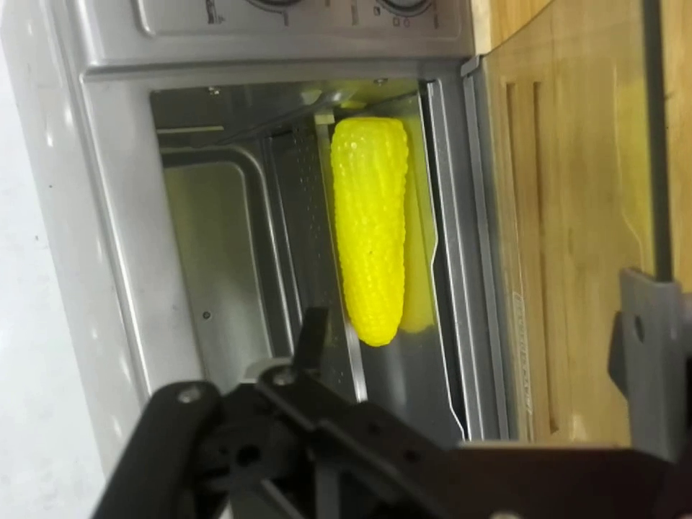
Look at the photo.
### Depth estimate for the spot at <139, 142>, please. [millimeters]
It's 223 mm away.

### Is the spot at <325, 293> out past 1000 mm from the camera?
Nope.

### Could you work out the distance between the spot at <523, 354> and the spot at <139, 142>, in millimeters?
Approximately 242 mm.

### If I'm looking through this camera, how far away is the spot at <617, 104>, in millimeters?
Roughly 276 mm.

### Q: distance between the spot at <304, 160> and the spot at <325, 293>, in millimeters?
About 110 mm apart.

### Which lies at the greater depth: the spot at <304, 160> or the spot at <439, 417>?
the spot at <304, 160>

